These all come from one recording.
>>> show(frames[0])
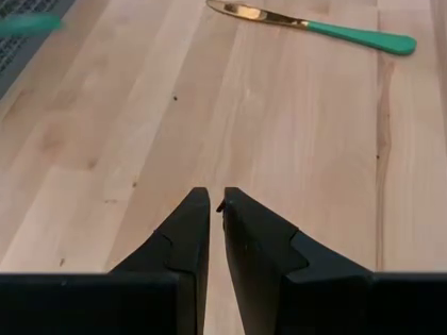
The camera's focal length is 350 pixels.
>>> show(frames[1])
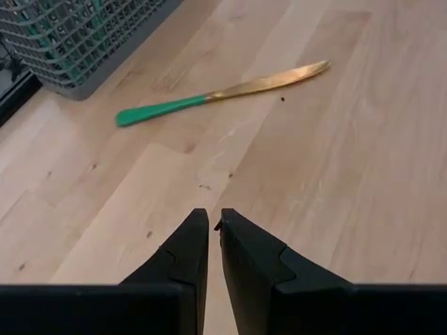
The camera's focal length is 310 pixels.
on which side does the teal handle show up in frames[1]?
left

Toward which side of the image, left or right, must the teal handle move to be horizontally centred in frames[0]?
left

